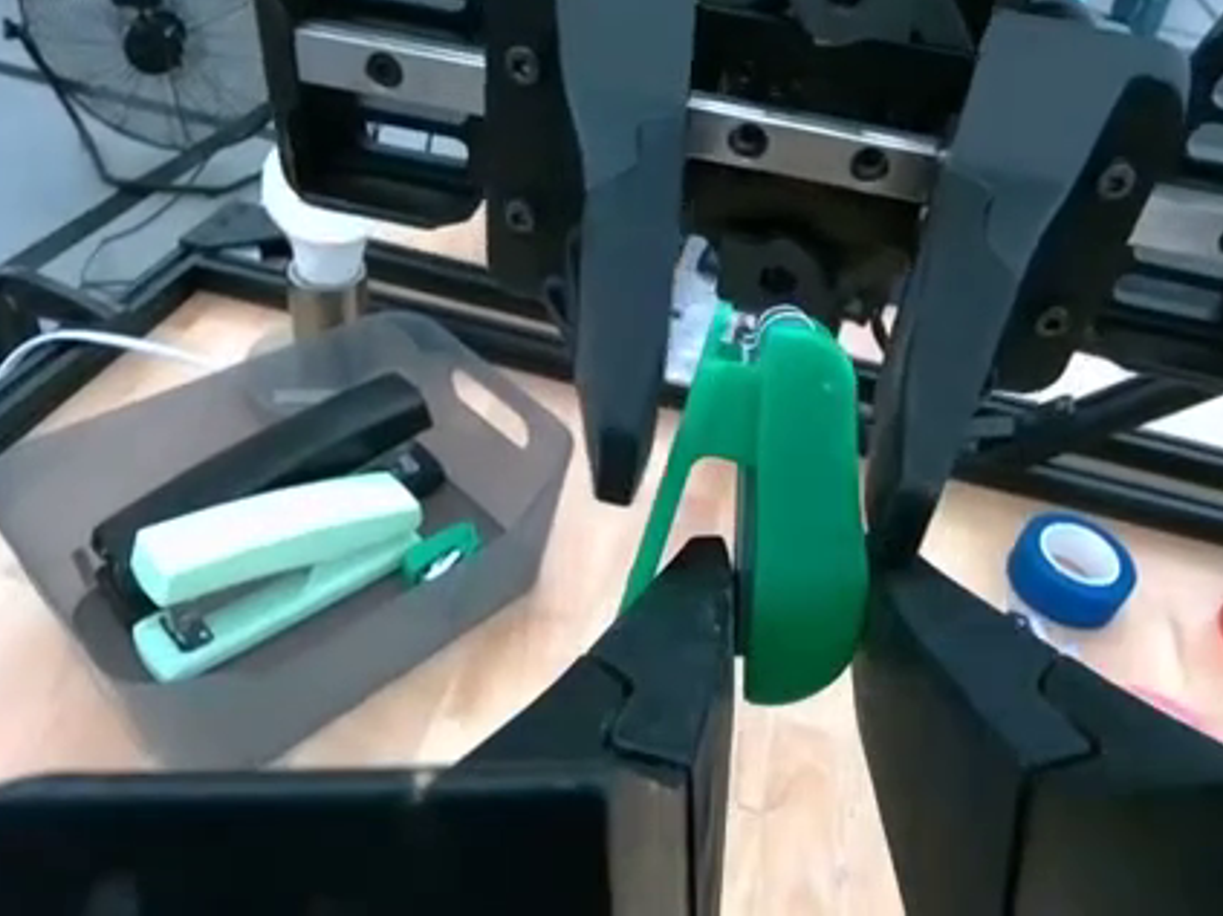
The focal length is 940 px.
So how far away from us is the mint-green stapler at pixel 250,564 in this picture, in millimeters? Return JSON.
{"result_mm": 365}
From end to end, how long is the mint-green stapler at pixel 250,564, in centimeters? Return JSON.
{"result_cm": 11.0}
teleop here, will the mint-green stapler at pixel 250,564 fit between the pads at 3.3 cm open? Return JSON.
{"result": false}
